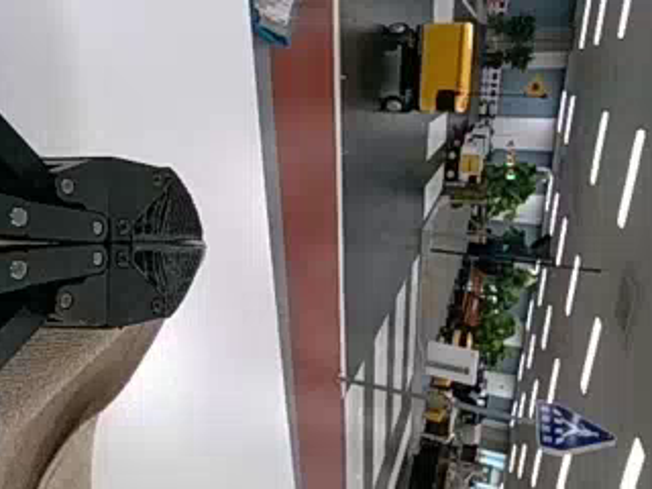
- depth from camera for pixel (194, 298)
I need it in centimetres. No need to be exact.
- 49 cm.
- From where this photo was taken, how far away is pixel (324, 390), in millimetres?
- 3419 mm.
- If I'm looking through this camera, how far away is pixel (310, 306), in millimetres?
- 2980 mm.
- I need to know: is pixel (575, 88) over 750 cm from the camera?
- Yes.
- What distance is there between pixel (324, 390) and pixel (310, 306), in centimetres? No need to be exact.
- 84 cm.
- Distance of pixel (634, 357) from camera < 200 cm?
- No.
